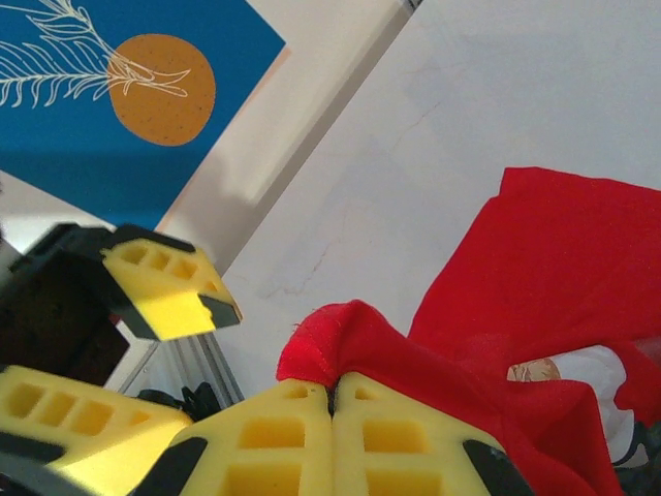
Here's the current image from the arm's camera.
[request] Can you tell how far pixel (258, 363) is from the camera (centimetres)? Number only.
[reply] 55.5
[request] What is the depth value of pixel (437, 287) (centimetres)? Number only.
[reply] 41.8
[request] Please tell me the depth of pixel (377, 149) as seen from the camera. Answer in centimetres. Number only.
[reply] 59.7
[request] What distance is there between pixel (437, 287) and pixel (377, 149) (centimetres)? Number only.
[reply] 26.1
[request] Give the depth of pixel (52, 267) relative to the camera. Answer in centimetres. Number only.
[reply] 17.6
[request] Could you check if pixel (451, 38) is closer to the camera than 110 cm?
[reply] Yes.
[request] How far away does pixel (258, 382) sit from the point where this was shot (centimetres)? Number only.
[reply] 53.7
